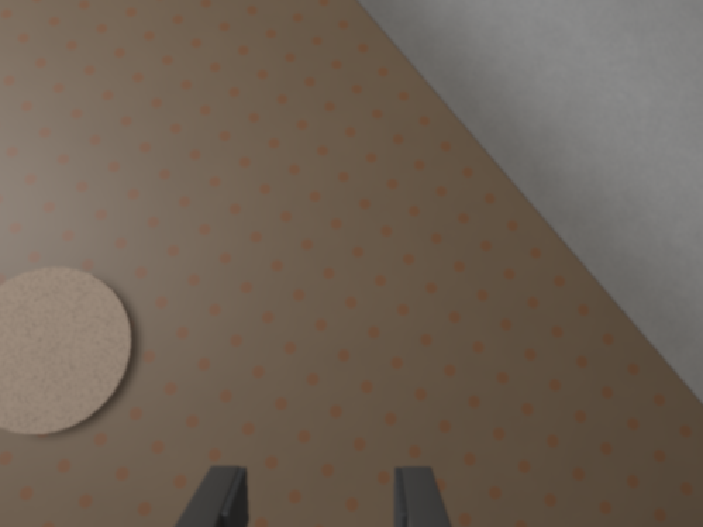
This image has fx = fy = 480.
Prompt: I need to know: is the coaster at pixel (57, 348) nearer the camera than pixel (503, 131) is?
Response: Yep.

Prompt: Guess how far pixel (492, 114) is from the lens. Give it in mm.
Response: Approximately 1323 mm.

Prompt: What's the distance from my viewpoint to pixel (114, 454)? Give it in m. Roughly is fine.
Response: Approximately 0.27 m.

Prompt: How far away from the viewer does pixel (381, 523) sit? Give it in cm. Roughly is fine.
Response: Approximately 27 cm.

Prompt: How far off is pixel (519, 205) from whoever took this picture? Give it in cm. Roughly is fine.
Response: Approximately 32 cm.

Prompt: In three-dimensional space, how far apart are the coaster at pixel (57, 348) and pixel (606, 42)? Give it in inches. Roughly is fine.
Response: Approximately 63 in.

